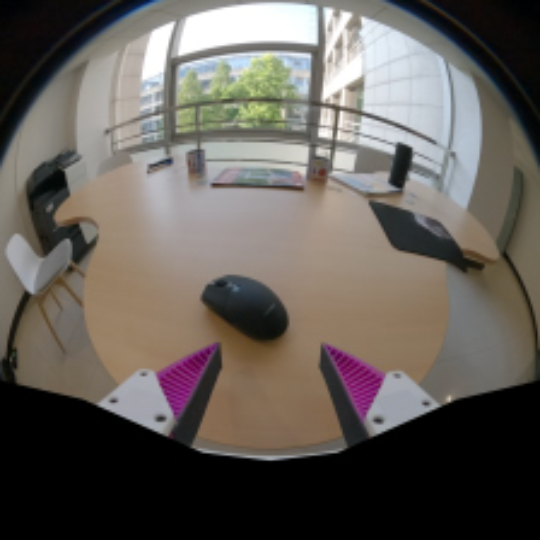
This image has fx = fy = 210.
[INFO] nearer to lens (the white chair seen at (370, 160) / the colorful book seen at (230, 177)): The colorful book
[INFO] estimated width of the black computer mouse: 5cm
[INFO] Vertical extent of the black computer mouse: 4cm
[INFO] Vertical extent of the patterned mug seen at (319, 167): 8cm
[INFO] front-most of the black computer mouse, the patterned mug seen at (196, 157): The black computer mouse
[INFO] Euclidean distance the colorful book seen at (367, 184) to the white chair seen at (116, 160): 177cm
